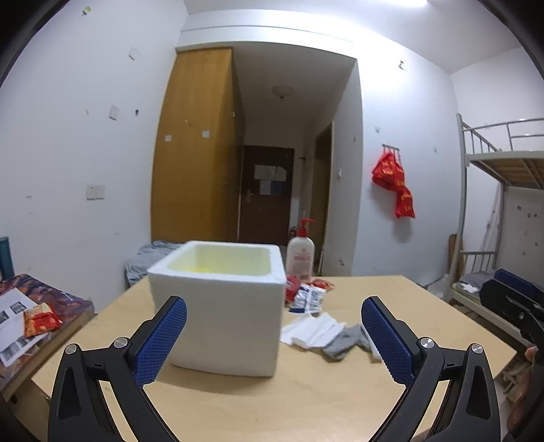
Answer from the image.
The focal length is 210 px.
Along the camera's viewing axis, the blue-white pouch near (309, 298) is 0.50 m out.
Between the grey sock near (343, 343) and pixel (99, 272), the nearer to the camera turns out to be the grey sock near (343, 343).
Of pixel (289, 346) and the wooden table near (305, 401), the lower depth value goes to the wooden table near (305, 401).
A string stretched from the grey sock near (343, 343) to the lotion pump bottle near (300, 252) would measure 0.31 m.
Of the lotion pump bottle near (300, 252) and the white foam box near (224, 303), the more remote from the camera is the lotion pump bottle.
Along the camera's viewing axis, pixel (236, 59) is 1.68 m out.
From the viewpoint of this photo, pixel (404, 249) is 1.80 m away.
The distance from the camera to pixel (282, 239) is 4.45 m.
